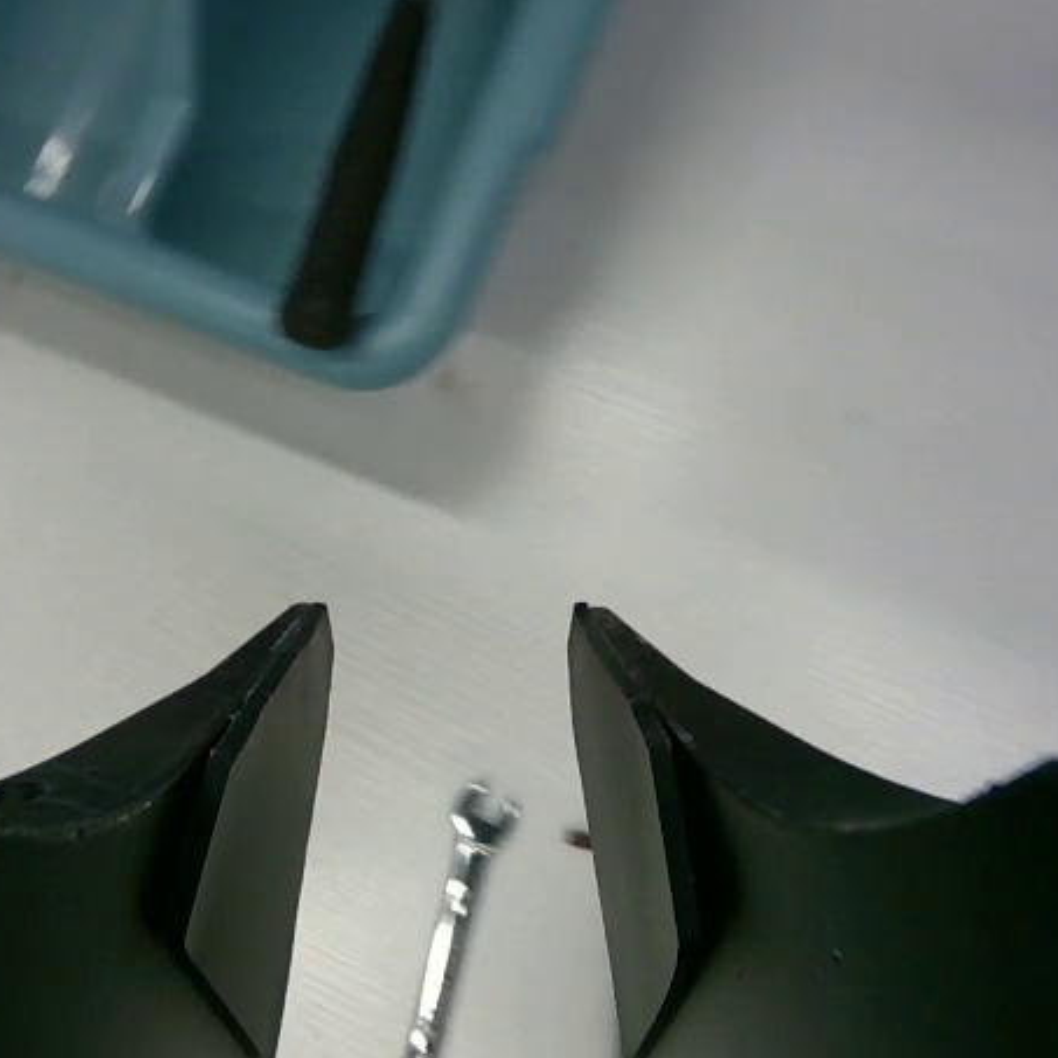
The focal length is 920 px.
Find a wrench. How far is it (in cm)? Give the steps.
Pixel: (482, 820)
Edge pixels: (416, 1013), (491, 797)
Span in pixels = √((491 - 416)² + (1013 - 797)²) = 229 px
Real span ≈ 8.0 cm
Distance = focal length × real span / span in pixels = 920 × 8.0 / 229 = 32.1 cm
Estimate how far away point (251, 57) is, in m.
0.35
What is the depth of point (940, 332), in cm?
32.2
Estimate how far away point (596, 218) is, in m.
0.35
